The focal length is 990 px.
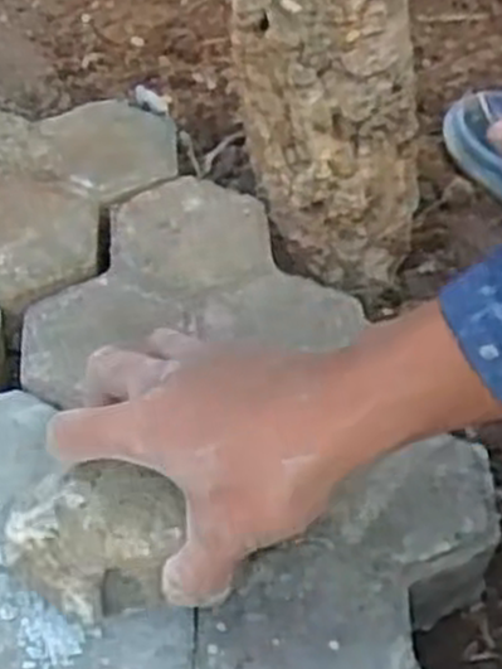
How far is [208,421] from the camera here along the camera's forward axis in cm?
37.1

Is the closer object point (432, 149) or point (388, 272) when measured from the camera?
point (388, 272)

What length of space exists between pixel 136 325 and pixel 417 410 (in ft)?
0.83

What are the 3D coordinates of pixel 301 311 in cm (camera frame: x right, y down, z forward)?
(2.8, -1.2, 57.9)

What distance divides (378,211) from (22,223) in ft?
0.73

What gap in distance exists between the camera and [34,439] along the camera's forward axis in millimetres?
510

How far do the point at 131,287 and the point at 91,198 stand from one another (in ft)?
0.26

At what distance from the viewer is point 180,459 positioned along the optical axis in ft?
1.23

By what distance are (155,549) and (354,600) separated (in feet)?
0.36

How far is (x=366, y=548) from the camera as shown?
48.2 centimetres

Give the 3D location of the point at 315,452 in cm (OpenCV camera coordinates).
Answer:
(2.2, 4.2, 35.4)

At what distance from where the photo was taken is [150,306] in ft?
1.88

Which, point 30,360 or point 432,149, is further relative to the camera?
point 432,149

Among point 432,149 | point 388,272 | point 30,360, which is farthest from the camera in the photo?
point 432,149

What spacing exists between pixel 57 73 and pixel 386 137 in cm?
34.6

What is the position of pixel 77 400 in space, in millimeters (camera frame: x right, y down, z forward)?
(-94, 36, 531)

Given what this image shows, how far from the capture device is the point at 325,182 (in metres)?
0.61

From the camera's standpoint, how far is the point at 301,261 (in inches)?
26.03

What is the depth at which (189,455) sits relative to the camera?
1.224 ft

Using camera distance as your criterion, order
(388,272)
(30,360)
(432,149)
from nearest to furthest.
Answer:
(30,360) < (388,272) < (432,149)

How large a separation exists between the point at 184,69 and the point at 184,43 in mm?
30

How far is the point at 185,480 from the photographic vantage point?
1.229 ft
